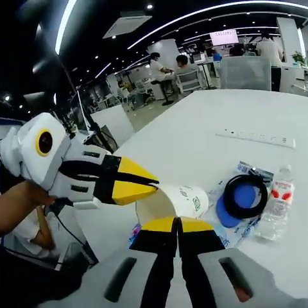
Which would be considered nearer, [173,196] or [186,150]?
[173,196]

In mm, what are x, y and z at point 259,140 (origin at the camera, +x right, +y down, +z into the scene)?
(345, -47, 350)

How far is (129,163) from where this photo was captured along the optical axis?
6.18 inches

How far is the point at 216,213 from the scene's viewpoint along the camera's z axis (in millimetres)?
251

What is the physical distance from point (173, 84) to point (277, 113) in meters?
3.651

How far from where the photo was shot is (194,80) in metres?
2.497

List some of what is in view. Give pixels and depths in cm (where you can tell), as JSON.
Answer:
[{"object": "small water bottle", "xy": [275, 208]}, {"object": "white power strip", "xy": [256, 136], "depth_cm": 36.9}, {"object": "blue packet", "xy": [227, 233], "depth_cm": 20.3}, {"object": "black cable coil", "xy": [245, 196]}, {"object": "white paper cup", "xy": [183, 198], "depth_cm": 14.0}]

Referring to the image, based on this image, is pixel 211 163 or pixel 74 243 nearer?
pixel 211 163

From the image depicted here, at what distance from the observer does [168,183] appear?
0.397 m

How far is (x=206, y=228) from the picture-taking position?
8.2 cm

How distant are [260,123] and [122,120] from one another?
2.064m

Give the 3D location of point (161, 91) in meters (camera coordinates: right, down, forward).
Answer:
(0.189, -1.886, 3.757)

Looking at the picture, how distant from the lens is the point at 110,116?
2.087m

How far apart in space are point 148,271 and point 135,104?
499.3 cm

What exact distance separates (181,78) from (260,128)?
2.592 meters

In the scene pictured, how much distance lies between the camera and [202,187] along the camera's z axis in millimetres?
330

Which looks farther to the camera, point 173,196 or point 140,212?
point 140,212

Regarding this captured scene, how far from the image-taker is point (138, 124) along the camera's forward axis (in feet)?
10.723
